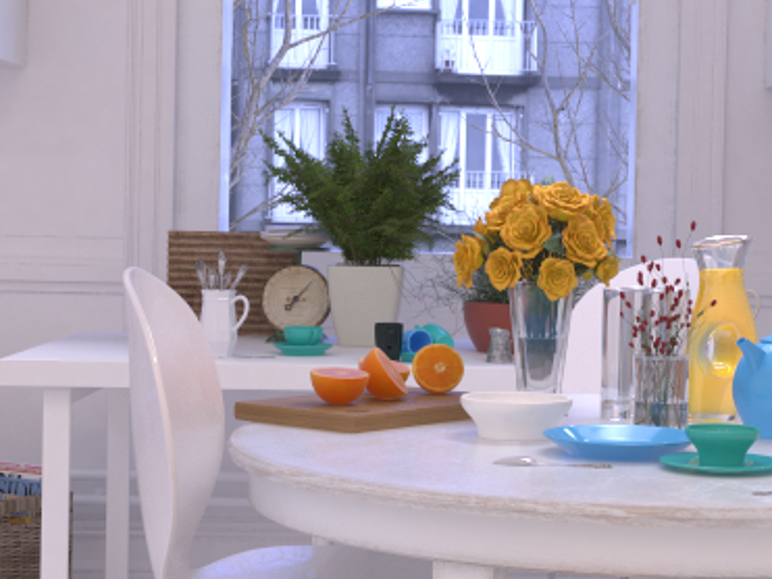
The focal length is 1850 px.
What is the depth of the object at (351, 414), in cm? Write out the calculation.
Endpoints: (236, 416), (464, 409)
Actual span ≈ 32.3 cm
Apparent span = √((464 − 236)² + (416 − 409)²) = 228 px
Distance from the camera = focal length × actual span / apparent span = 1850 × 32.3 / 228 = 262.1 cm
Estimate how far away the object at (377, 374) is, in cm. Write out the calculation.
Endpoints: (311, 380), (463, 366)
Actual span ≈ 21.7 cm
Apparent span = √((463 − 311)² + (380 − 366)²) = 153 px
Distance from the camera = focal length × actual span / apparent span = 1850 × 21.7 / 153 = 262.4 cm
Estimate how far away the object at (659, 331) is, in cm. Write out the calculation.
Endpoints: (654, 258), (654, 426)
Actual span ≈ 22.3 cm
Apparent span = 426 − 258 = 168 px
Distance from the camera = focal length × actual span / apparent span = 1850 × 22.3 / 168 = 245.6 cm
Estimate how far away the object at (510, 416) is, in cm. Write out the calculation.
Endpoints: (461, 405), (572, 405)
Actual span ≈ 14.5 cm
Apparent span = 572 − 461 = 111 px
Distance from the camera = focal length × actual span / apparent span = 1850 × 14.5 / 111 = 241.7 cm
